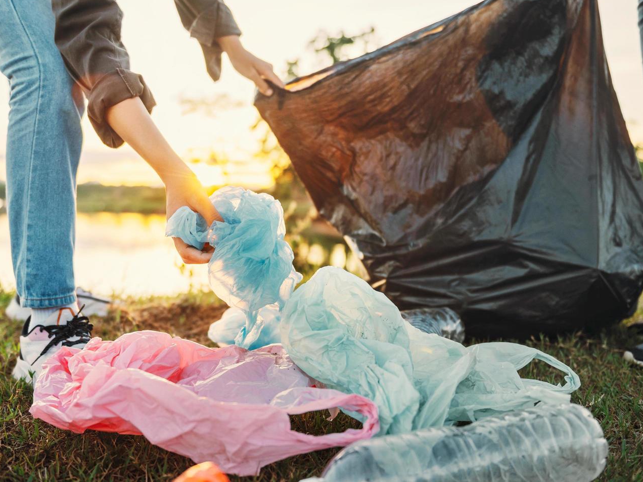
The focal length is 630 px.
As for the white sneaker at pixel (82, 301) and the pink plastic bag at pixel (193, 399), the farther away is the white sneaker.
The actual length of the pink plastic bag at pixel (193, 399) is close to 42.8 cm.
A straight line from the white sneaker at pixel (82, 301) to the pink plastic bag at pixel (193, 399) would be 89.6 cm long.
